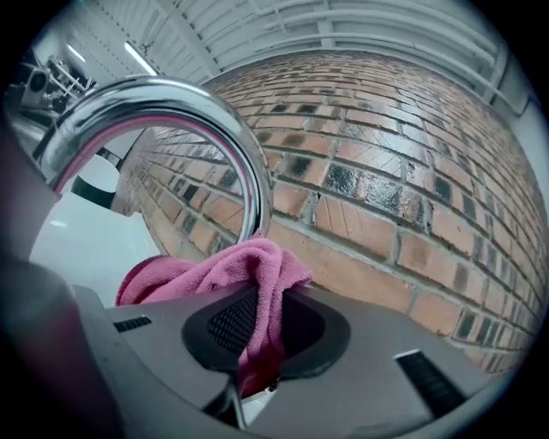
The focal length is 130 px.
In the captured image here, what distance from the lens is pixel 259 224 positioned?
0.103m

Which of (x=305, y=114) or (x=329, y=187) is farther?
(x=305, y=114)

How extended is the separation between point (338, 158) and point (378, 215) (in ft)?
0.361

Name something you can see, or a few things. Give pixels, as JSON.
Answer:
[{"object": "pink cloth", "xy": [214, 269]}]

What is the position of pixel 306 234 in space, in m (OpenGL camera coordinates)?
(0.047, -0.023, -0.168)

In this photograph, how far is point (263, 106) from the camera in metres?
0.317

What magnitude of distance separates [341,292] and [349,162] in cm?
18.9

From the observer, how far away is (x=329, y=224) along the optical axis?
16.2cm

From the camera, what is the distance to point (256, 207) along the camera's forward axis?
92mm

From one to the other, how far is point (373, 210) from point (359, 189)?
0.115ft

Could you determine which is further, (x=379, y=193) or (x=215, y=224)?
(x=215, y=224)

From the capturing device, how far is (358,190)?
0.162 metres

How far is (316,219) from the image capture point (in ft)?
0.559

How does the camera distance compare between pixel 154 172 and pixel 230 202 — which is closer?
pixel 230 202

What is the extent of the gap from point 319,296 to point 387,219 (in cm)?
14.5

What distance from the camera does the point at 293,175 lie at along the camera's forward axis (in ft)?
0.668

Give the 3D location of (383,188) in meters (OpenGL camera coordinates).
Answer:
(0.163, 0.042, -0.150)

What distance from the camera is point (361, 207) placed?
0.154 meters
